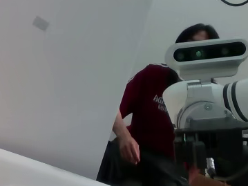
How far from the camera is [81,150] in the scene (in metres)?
0.876

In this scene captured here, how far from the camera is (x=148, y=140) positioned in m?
2.253

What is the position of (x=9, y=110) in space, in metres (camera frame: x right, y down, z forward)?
(-0.238, 0.036, 0.861)

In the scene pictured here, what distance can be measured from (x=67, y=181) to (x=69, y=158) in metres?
0.108

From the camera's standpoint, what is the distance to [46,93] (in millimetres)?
859

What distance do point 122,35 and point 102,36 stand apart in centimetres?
3.9

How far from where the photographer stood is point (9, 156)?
2.608 ft

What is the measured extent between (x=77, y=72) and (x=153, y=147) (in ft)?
4.738

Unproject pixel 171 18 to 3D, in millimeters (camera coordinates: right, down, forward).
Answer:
(297, -475, 2698)

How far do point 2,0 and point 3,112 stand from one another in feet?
0.752

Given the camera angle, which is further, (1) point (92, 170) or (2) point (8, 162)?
(1) point (92, 170)

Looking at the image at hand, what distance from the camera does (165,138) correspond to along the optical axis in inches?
87.45

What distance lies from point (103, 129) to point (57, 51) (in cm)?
18.8

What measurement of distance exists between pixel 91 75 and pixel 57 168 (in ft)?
0.653

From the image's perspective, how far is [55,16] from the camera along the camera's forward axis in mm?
842

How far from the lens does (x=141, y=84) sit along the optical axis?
2265 millimetres

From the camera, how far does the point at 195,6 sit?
106.10 inches

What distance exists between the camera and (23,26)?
0.842 m

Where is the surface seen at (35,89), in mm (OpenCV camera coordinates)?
(-184, -7, 857)
